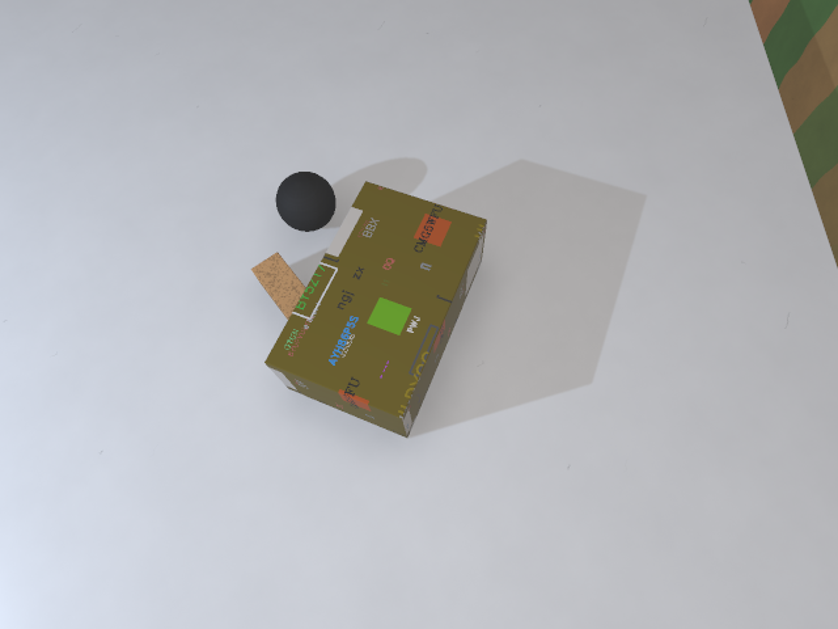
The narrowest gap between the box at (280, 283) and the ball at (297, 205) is 3 cm.
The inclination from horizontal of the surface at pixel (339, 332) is 0°.
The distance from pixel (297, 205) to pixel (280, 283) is 7 cm.
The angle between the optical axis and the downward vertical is 24°.
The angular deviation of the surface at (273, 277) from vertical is 90°.
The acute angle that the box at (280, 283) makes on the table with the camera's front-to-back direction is 33°.
